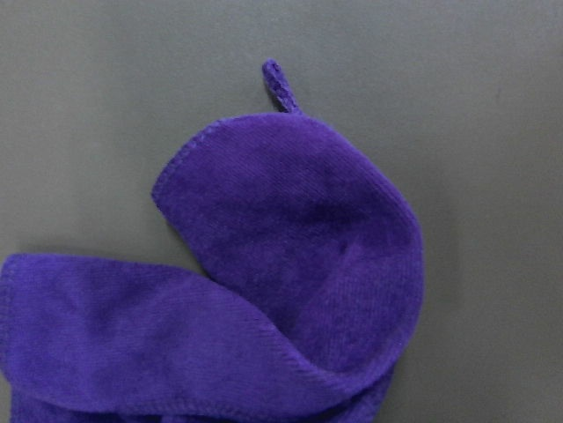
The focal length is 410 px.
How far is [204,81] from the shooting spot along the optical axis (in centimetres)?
17.5

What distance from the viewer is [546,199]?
17.0 centimetres

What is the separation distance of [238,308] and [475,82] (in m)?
0.134

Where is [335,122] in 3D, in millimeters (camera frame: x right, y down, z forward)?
(23, -37, 173)

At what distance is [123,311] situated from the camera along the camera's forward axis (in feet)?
0.537

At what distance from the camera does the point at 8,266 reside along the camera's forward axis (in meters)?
0.166

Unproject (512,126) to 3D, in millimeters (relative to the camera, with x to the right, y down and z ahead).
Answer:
(96, -35, 170)

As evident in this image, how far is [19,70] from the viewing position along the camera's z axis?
0.178m

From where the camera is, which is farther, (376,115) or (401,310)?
(376,115)

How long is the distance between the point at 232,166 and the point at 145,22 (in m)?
0.077

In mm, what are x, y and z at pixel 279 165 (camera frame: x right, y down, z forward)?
(-1, -17, 157)

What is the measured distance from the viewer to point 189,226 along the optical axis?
168mm

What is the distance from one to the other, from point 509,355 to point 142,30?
0.688 feet

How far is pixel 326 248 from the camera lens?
0.538ft

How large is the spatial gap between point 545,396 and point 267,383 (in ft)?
0.399

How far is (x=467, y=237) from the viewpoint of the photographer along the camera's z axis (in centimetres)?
17.2

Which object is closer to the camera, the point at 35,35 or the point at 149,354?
the point at 149,354

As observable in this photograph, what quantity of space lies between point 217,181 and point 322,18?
0.272ft

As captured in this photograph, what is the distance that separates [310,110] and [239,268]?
0.073 m

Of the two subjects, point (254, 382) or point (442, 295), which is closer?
point (254, 382)

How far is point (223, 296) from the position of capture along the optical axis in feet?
0.517
